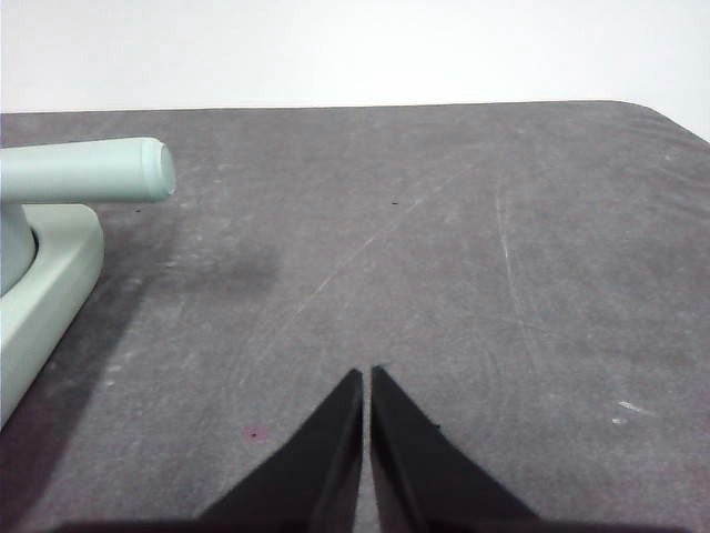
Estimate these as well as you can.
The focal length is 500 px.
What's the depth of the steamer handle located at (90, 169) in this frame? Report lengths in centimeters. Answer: approximately 22.8 cm
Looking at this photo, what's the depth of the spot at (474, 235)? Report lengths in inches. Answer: approximately 16.0 in
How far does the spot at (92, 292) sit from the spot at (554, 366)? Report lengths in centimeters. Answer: approximately 29.9 cm
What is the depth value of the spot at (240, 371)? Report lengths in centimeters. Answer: approximately 28.2 cm
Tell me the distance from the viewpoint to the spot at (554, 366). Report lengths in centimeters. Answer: approximately 28.6 cm
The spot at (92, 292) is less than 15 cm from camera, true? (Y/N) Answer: N
